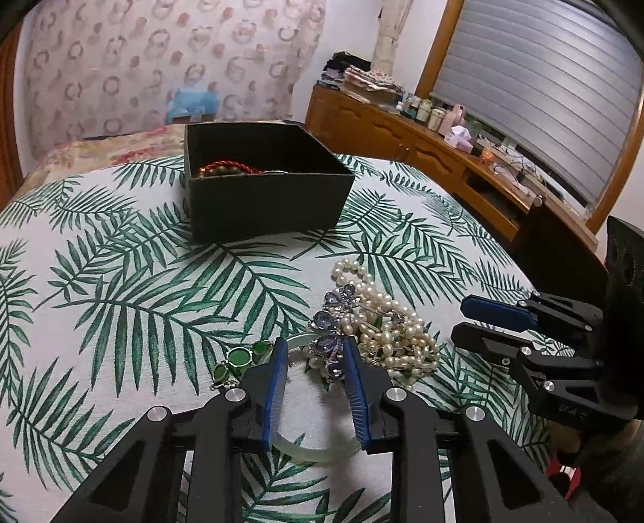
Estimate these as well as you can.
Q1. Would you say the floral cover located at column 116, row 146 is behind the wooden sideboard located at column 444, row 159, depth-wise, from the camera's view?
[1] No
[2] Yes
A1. 1

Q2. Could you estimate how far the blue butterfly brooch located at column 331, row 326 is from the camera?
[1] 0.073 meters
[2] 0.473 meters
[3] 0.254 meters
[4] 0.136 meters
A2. 4

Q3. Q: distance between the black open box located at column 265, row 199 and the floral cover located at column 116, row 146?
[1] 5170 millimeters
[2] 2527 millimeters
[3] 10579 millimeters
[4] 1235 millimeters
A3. 4

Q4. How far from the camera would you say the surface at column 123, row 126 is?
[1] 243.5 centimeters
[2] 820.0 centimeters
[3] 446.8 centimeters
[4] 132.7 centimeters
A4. 4

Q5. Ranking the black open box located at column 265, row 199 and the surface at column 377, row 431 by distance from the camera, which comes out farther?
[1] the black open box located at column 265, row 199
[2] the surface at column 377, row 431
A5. 1

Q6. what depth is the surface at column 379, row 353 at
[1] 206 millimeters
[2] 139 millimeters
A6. 2

